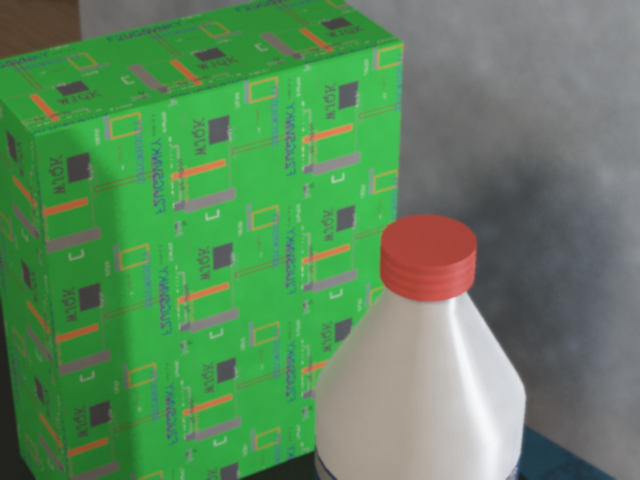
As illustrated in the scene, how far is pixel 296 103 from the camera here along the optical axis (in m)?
0.61

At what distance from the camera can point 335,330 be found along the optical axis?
67.7 cm

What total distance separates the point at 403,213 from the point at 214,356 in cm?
78.6

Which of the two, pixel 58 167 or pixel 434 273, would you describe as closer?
pixel 434 273

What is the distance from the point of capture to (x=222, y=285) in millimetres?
631

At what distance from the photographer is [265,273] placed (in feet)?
2.10

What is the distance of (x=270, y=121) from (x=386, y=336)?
0.14 metres

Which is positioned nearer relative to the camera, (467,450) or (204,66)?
(467,450)

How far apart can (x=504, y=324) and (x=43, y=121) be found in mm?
867

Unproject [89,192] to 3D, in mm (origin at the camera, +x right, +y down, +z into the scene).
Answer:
(-85, -17, 576)

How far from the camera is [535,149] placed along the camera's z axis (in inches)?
50.04

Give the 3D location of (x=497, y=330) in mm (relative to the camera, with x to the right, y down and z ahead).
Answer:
(157, 80, 1389)

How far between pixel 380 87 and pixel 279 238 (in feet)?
0.24

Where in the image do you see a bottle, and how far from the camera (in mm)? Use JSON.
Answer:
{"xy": [420, 372], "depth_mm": 492}

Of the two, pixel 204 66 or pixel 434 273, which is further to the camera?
pixel 204 66

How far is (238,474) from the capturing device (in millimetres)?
689

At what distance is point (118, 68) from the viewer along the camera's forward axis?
0.60 metres

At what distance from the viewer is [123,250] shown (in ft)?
1.96
